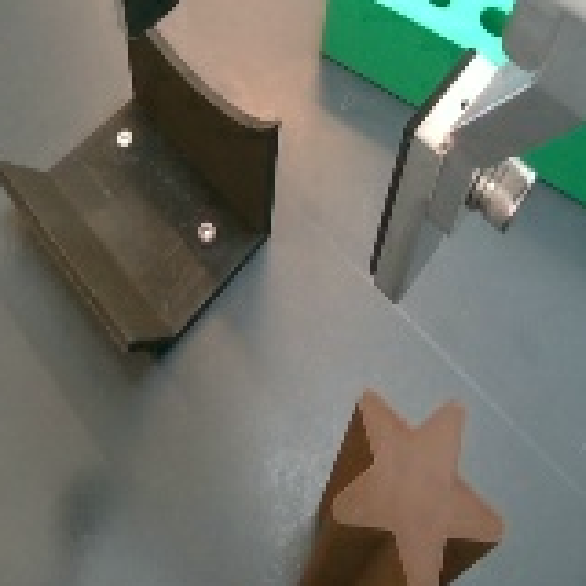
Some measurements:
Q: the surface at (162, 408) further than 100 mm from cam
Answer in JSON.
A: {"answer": true}
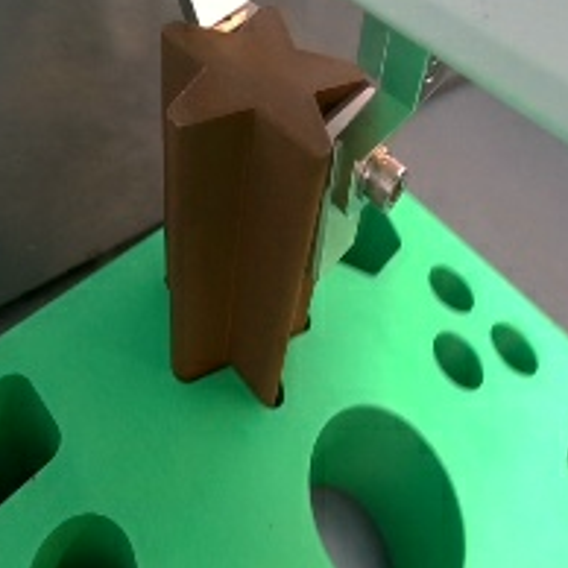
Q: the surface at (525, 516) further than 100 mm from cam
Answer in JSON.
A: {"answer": true}
